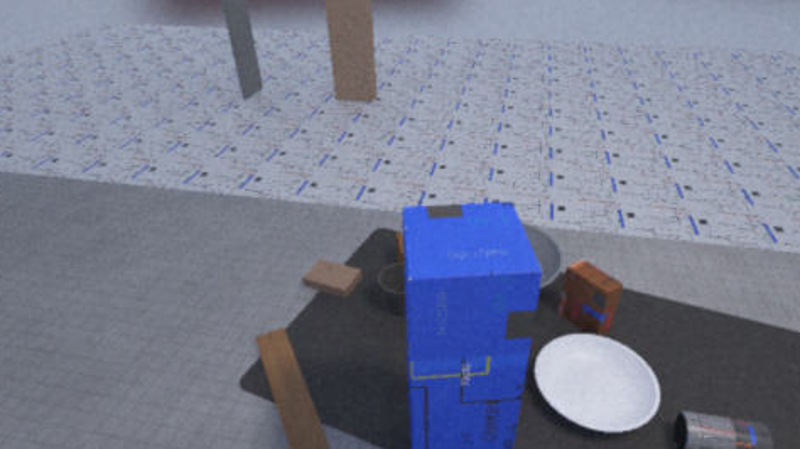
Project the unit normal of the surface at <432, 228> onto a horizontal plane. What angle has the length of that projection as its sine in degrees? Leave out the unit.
0
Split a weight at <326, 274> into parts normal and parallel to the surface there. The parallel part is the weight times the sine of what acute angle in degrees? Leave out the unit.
1
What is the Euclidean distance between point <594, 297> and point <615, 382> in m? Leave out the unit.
0.080
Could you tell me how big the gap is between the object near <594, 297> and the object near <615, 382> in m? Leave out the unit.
0.012
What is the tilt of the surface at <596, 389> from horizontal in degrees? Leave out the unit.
0
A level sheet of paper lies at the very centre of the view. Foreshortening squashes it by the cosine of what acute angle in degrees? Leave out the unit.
56
